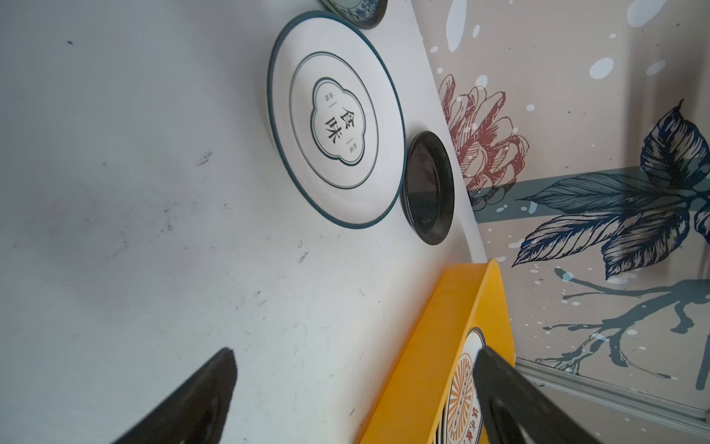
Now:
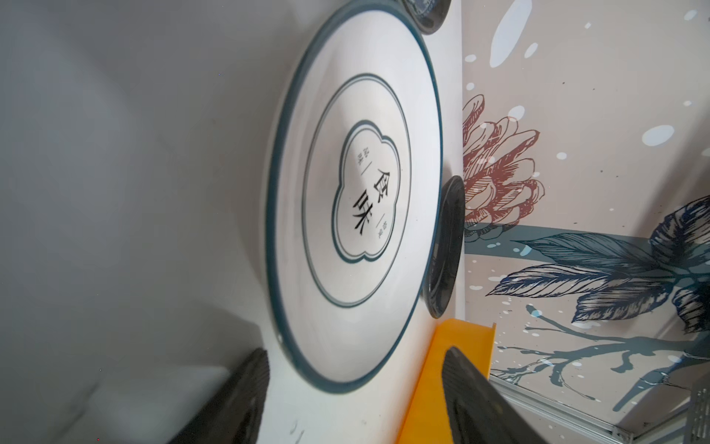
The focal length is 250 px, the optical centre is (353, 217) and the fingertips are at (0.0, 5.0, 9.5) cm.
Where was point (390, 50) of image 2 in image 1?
[336, 38]
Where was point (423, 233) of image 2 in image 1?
[394, 163]
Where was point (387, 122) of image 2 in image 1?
[345, 81]
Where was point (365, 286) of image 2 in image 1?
[345, 180]
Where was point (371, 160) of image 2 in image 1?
[336, 101]
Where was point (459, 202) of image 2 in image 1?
[437, 150]
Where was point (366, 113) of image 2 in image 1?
[326, 73]
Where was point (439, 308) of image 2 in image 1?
[432, 235]
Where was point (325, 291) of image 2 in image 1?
[312, 165]
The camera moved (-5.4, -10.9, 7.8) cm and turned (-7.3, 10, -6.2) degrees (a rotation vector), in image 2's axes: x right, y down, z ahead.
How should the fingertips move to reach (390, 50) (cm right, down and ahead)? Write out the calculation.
In image 1: (336, 38)
Lens distortion: small
With the camera's turn undone = (336, 38) rotated by (7.3, -10, 6.2) degrees = (311, -24)
Disparity in x = 311 - 390 = -79 px
Pixels from centre = 311 - 353 = -42 px
Depth = (focal length × move right - pixels from centre × move ahead) / disparity = (250 × (-5.4) - (-42) × 7.8) / (-79) = (-1350 - (-327.6)) / (-79) = -1022.4 / (-79) = 12.9 cm
Right of the camera ≈ 1.9 cm
Down from the camera ≈ -8.1 cm
Offset = (right, down, depth) - fingertips = (1.9, -8.1, 12.9) - (0.0, 5.0, 9.5) = (1.9, -13.1, 3.4) cm
Would closing now pinch that exact spot? no
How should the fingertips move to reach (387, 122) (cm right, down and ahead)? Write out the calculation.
In image 1: (345, 81)
Lens distortion: small, but non-square pixels can throw off triangulation
Estimated depth ≈ 15.5 cm
Right of the camera ≈ 2.1 cm
Down from the camera ≈ -5.5 cm
Offset = (right, down, depth) - fingertips = (2.1, -5.5, 15.5) - (0.0, 5.0, 9.5) = (2.1, -10.5, 6.0) cm
Would closing now pinch that exact spot? no
